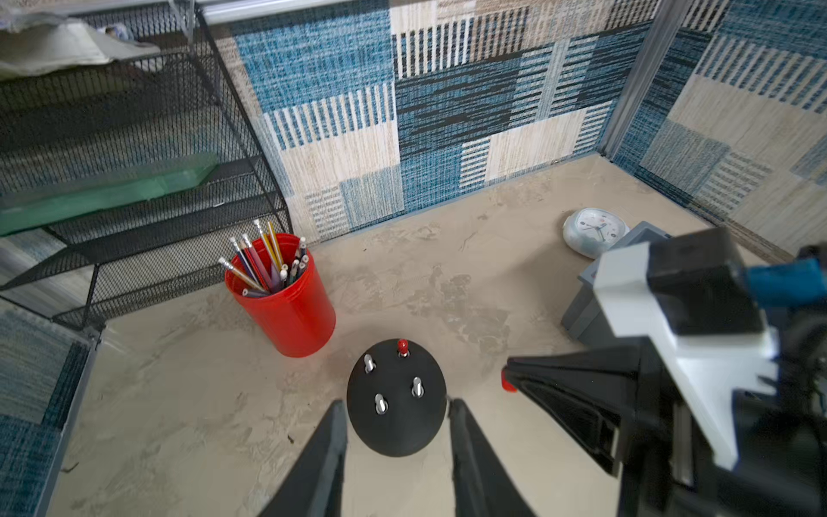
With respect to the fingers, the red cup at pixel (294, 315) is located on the left.
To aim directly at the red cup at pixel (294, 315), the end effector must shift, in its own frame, down.
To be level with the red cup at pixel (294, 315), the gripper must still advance 0.24 m.
